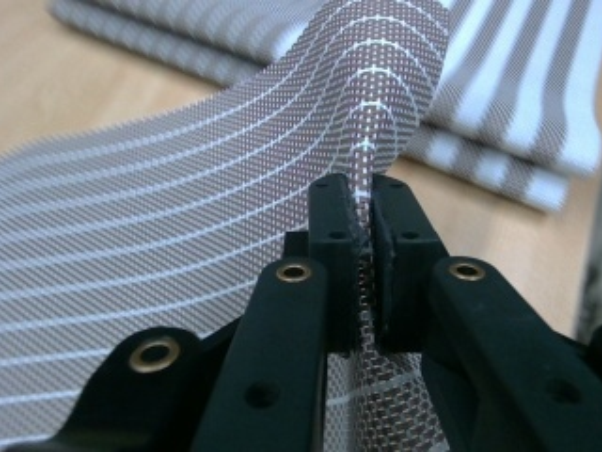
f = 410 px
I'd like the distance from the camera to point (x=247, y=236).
Around 17.9 cm.
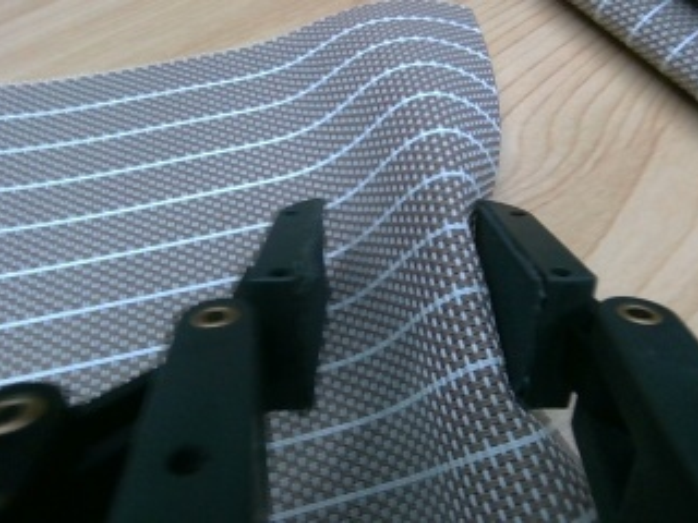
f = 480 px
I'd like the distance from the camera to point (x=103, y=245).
Around 11.9 cm.
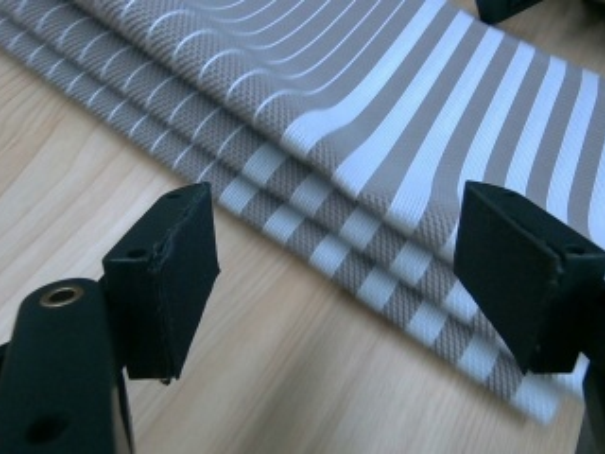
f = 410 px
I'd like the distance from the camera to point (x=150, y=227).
Around 8.6 cm.
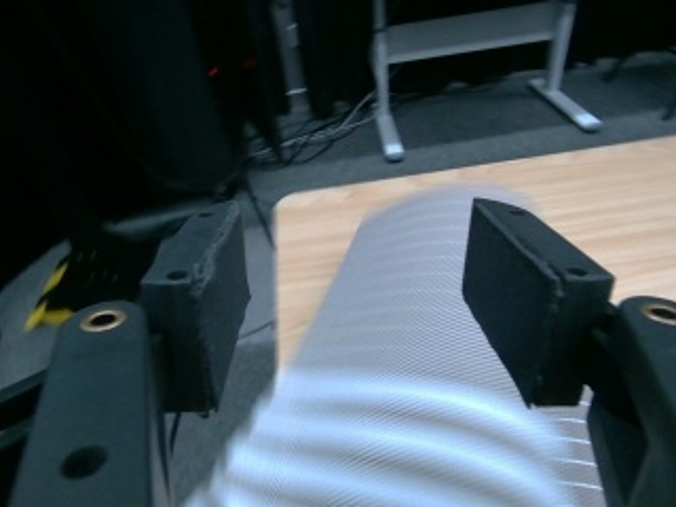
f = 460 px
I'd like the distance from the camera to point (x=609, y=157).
Around 51.4 cm.
